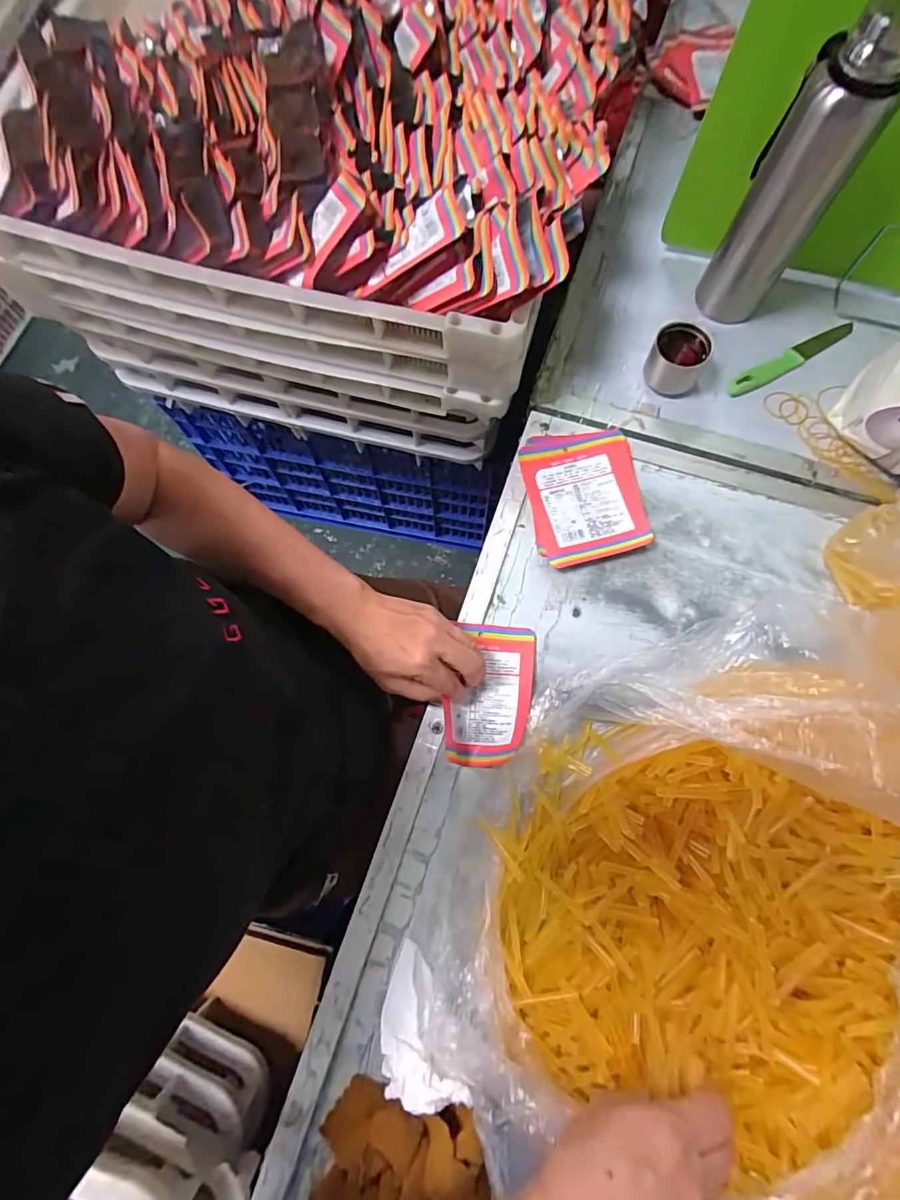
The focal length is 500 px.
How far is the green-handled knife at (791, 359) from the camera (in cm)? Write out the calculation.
Opposite edges: (728, 393), (853, 326)
True size parallel to the image plane ≈ 16.8 cm
Size in the image = √((853 − 728)² + (393 − 326)²) = 142 px
Distance from the camera = focal length × true size ÷ size in the image = 500 × 16.8 ÷ 142 = 59.2 cm
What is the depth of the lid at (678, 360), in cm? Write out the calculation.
Opposite edges: (693, 324), (658, 395)
True size parallel to the image plane ≈ 9.0 cm
Size in the image = √((693 − 658)² + (395 − 324)²) = 79 px
Distance from the camera = focal length × true size ÷ size in the image = 500 × 9.0 ÷ 79 = 57.0 cm
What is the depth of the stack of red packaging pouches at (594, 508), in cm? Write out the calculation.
Opposite edges: (560, 434), (594, 562)
True size parallel to the image plane ≈ 14.3 cm
Size in the image = √((594 − 560)² + (562 − 434)²) = 132 px
Distance from the camera = focal length × true size ÷ size in the image = 500 × 14.3 ÷ 132 = 54.2 cm
